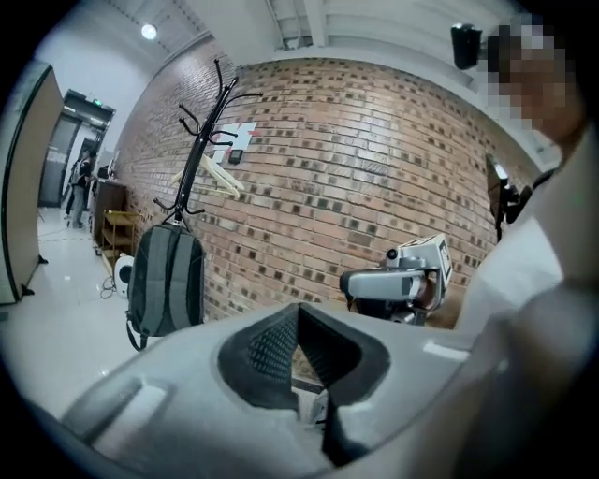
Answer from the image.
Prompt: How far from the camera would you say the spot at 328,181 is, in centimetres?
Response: Roughly 66.8 cm from the viewpoint.

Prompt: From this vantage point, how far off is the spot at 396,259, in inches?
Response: Roughly 7.2 in.

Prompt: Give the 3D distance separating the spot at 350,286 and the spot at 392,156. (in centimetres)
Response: I'd say 78.6 cm.

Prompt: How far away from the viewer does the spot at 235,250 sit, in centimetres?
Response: Depth: 78.5 cm.

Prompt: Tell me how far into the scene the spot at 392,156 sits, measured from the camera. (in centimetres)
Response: It's roughly 59.5 cm from the lens.

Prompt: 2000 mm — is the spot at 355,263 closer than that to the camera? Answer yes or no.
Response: Yes

